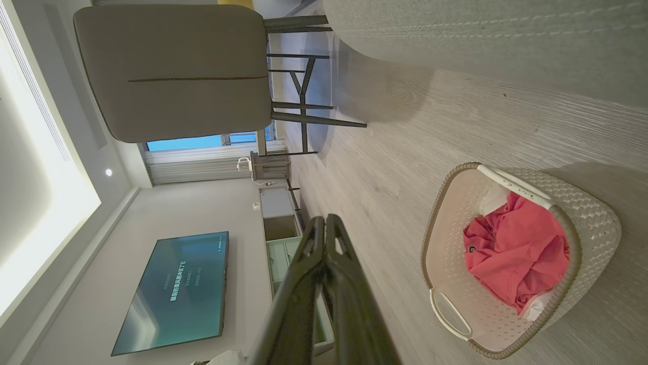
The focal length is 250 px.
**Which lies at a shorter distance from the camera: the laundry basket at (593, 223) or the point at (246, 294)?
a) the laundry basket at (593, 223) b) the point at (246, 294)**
a

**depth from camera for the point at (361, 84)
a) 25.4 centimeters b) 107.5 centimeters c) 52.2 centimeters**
b

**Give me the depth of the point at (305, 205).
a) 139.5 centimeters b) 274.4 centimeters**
b

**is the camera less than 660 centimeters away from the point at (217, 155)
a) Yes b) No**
a

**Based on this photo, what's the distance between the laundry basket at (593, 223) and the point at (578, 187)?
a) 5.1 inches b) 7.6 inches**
a

